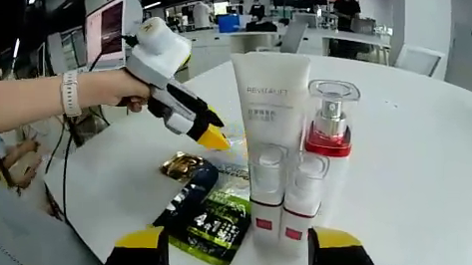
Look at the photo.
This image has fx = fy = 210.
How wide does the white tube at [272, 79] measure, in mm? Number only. 50
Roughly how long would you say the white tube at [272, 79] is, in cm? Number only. 7.1
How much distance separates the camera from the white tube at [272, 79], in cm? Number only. 14.8
